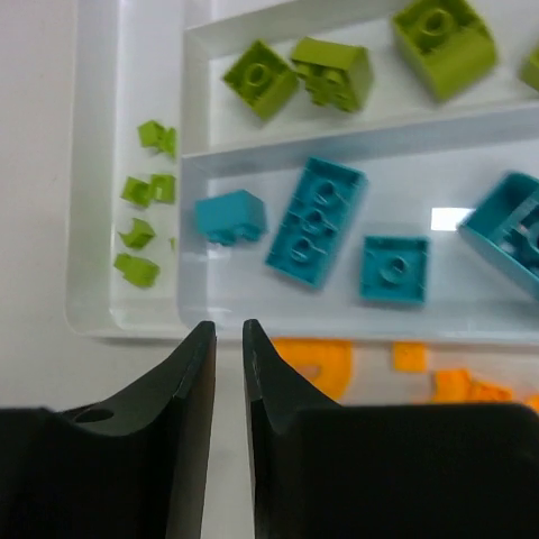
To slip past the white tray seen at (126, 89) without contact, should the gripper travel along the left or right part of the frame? right
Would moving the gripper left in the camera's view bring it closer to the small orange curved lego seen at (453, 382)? no
